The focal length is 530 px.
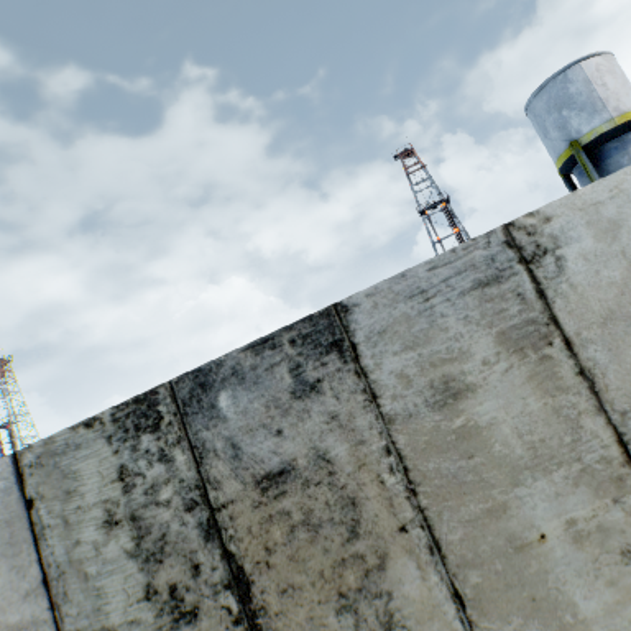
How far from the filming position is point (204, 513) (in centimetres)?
352

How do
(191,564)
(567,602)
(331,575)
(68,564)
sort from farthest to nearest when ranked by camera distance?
(68,564), (191,564), (331,575), (567,602)

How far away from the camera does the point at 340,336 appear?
3401mm

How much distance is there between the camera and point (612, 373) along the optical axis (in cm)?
293

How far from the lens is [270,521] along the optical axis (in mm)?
3395

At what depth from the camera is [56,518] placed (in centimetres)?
380

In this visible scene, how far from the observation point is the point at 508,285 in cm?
315

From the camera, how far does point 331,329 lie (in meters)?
3.42

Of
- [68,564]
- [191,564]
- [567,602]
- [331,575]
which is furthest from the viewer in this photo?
[68,564]

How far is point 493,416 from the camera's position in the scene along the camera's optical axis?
3.09m

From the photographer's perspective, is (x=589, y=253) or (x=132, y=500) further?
(x=132, y=500)

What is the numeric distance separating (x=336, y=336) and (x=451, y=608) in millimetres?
1705

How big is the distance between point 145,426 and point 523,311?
258cm

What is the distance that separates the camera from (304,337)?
3467 millimetres

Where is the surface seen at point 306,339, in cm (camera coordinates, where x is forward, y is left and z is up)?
(346, 4, -15)

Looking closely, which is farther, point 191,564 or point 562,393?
point 191,564

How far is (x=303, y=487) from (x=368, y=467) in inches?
17.1

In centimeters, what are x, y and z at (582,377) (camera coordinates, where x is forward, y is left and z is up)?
(297, -157, -36)

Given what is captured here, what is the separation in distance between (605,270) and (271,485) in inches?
96.2

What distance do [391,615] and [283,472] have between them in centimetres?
103

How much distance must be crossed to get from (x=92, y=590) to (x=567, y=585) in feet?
9.60

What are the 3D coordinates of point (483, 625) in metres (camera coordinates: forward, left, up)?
(2.99, -0.96, -1.73)

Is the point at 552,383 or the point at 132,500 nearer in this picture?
the point at 552,383
